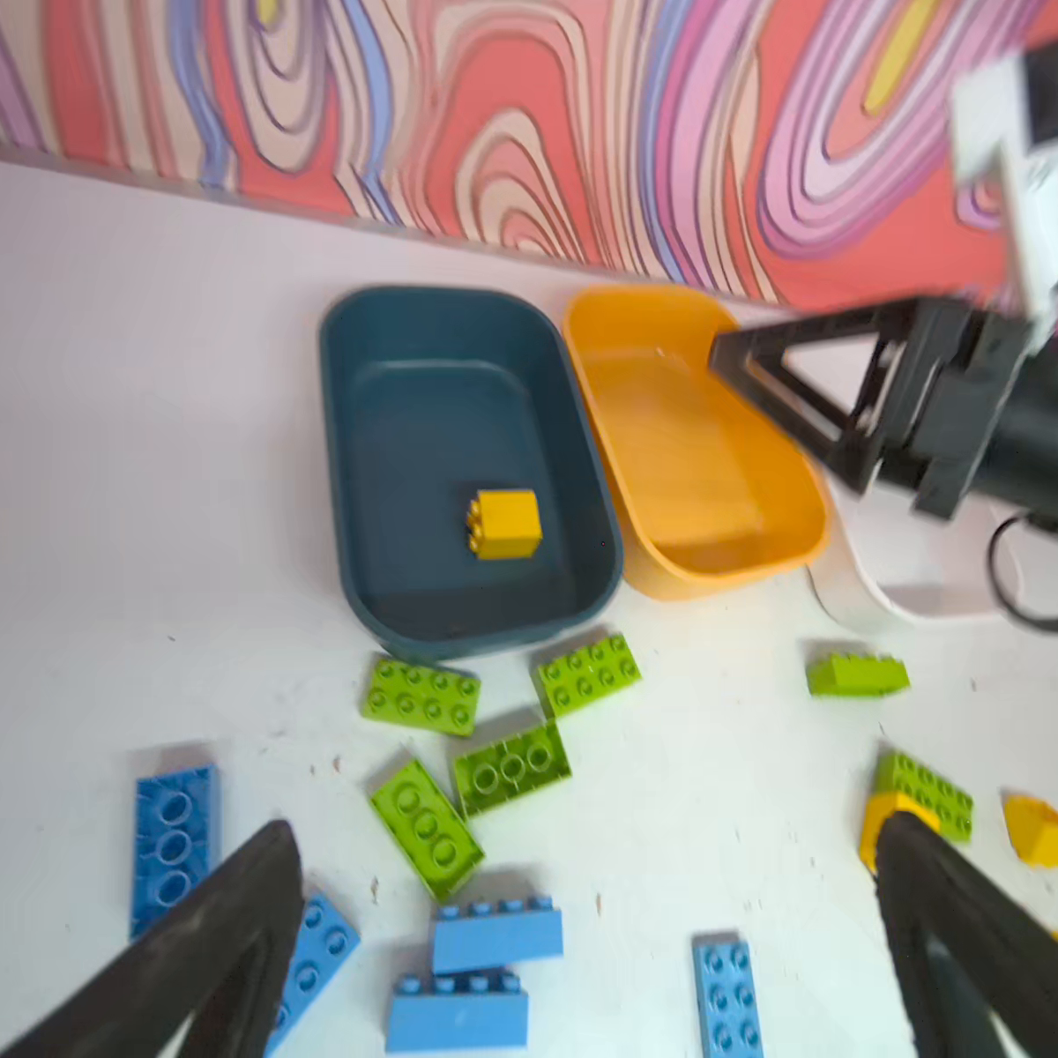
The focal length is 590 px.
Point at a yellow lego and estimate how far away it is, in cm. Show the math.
Location: (502, 519)
Edge pixels: (467, 525), (540, 525)
Apparent span = 540 − 467 = 73 px
True span ≈ 4.7 cm
Depth = focal length × true span ÷ apparent span = 590 × 4.7 ÷ 73 = 38.0 cm
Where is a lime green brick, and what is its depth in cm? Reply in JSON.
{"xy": [444, 853], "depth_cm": 31.7}
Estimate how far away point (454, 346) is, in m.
0.456
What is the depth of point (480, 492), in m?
0.426
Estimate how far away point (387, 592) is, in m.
0.373
